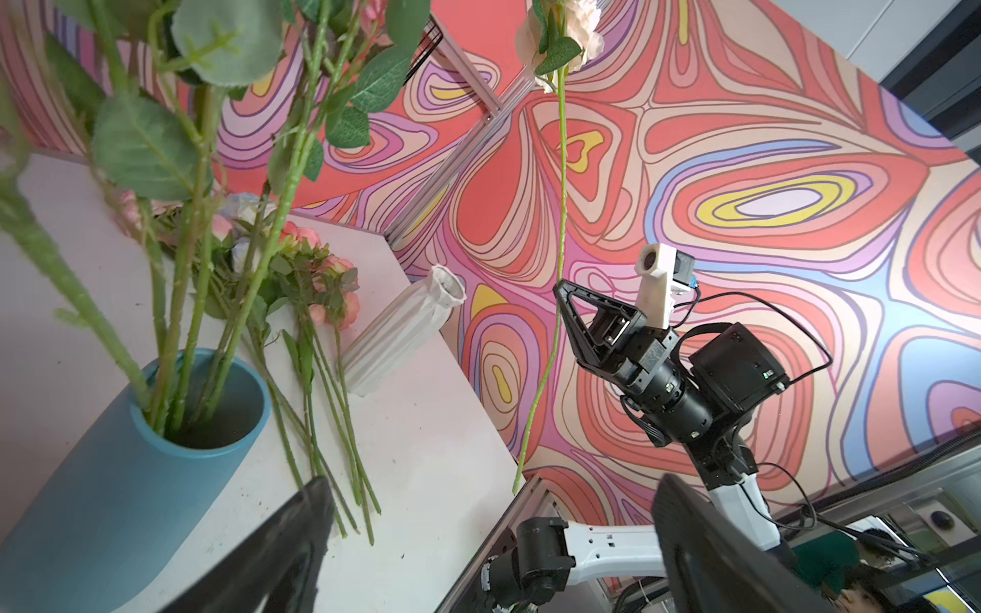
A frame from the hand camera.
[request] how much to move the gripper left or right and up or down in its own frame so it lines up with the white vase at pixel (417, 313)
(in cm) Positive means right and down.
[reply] -10.7, +15.0
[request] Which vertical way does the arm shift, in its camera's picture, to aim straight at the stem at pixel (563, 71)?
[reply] up
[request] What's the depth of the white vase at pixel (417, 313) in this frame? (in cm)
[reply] 49.3
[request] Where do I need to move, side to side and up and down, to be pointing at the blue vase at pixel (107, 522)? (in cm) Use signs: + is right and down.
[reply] -22.1, +10.7
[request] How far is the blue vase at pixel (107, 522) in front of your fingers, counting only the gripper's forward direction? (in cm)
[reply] 6.0
